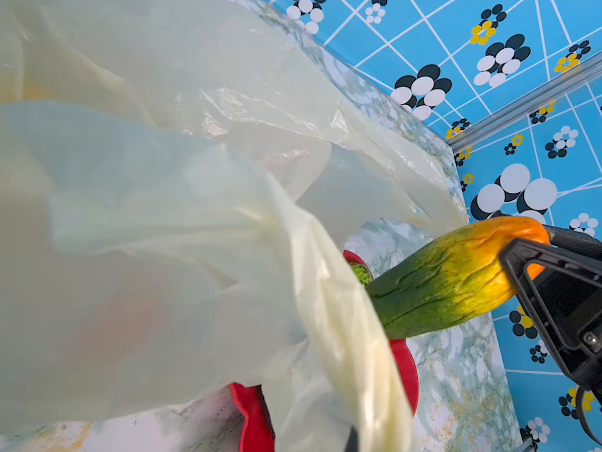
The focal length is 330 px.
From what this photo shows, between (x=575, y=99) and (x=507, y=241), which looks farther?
(x=575, y=99)

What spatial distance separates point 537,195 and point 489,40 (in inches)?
14.50

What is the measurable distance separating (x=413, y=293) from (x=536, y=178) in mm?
754

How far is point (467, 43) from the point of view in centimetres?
63.2

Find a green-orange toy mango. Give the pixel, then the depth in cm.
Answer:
[442, 279], 18.7 cm

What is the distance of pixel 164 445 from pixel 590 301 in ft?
1.050

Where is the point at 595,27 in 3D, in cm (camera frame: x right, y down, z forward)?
(62.2, -39.8, 57.0)

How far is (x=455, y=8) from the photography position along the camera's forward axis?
569 mm

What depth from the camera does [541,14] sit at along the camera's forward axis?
1.843ft

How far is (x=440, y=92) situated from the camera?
752 millimetres

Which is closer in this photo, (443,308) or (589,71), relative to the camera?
(443,308)

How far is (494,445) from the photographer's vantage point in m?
0.565

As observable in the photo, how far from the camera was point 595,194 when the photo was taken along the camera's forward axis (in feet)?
2.026

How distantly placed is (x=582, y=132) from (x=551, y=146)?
0.235 ft

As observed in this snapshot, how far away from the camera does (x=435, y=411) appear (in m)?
0.495

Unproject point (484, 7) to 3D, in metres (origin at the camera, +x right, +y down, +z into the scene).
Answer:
(0.348, -0.393, 0.561)

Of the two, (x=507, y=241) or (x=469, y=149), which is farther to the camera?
(x=469, y=149)

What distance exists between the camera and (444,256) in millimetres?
187
